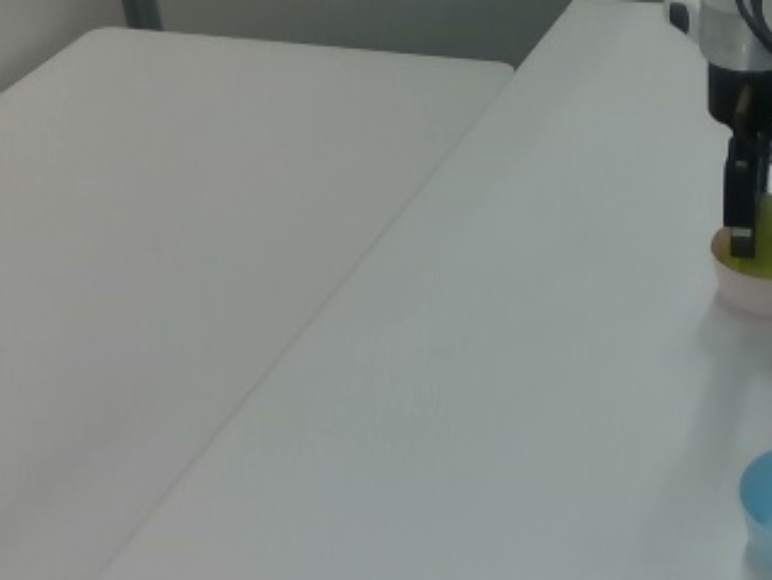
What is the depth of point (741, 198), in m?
1.204
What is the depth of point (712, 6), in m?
1.148
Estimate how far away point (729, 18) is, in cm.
114.0
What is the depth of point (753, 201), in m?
1.202
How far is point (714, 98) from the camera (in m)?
1.205
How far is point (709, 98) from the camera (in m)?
1.213
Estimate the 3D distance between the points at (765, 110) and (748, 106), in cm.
1.5
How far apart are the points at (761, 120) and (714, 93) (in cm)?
4.4
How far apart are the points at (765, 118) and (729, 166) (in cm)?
4.9
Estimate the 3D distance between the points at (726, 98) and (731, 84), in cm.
1.5
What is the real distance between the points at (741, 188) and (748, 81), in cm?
8.6
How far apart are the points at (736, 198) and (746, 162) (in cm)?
3.1
